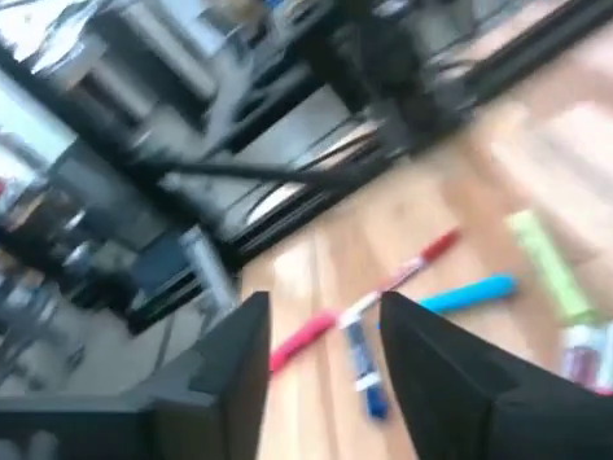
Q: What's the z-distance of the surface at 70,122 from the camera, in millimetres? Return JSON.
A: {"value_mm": 527}
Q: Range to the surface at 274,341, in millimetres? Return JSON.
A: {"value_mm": 513}
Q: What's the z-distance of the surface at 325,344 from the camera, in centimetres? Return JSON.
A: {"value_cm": 45.5}
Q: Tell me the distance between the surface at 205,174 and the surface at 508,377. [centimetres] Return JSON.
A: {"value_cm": 56.6}
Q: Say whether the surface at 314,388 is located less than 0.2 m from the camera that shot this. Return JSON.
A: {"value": false}
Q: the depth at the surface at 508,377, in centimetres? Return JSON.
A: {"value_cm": 6.3}
